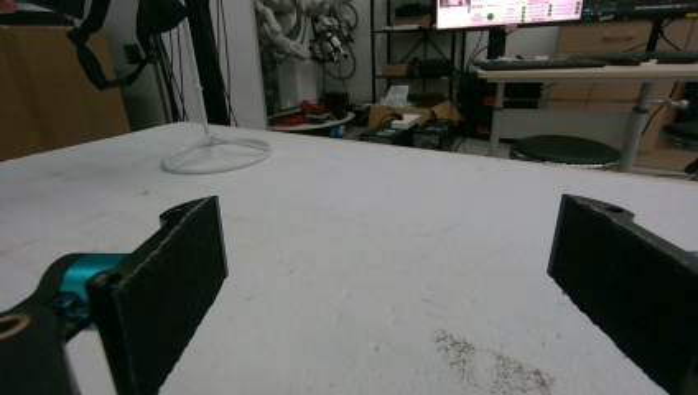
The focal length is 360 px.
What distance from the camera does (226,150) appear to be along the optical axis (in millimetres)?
496

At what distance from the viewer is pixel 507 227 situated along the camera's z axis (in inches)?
10.40

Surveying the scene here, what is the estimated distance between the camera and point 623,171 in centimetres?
123.8

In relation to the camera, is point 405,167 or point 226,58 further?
point 226,58

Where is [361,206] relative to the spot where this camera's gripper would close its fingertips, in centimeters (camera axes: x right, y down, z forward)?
(0.2, 0.2, 19.7)

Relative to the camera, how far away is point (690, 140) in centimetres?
117.0

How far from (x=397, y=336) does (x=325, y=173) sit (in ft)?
0.787

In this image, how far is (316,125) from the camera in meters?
2.396

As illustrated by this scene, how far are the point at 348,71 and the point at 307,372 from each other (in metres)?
3.242

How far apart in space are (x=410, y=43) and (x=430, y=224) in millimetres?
3168

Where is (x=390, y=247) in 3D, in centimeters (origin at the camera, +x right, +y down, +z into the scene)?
(2.9, 3.5, 24.7)

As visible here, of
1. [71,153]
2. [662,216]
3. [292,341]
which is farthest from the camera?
[71,153]

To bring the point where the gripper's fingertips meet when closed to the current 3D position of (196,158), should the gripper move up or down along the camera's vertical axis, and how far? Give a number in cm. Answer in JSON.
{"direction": "up", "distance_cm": 5.6}

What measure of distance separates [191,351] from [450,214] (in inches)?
8.03

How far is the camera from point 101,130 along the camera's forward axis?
162.6 centimetres

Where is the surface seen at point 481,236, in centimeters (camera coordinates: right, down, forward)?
(9.5, 2.8, 25.5)

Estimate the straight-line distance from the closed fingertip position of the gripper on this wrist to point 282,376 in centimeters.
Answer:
9.2

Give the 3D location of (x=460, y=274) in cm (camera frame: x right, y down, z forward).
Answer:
(6.7, 4.7, 21.6)

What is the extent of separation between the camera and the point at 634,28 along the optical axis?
6.116 ft

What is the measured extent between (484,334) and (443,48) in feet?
10.502

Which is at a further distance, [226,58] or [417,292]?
[226,58]

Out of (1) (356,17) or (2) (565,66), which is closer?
(2) (565,66)

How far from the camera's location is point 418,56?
3.113 metres

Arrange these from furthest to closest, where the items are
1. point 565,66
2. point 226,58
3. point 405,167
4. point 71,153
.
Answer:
point 226,58 → point 565,66 → point 71,153 → point 405,167

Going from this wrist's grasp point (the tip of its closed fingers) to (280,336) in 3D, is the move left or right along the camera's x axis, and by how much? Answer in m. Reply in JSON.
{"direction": "left", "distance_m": 0.042}

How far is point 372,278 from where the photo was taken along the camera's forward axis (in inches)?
8.49

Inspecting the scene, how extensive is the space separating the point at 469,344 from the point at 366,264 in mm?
82
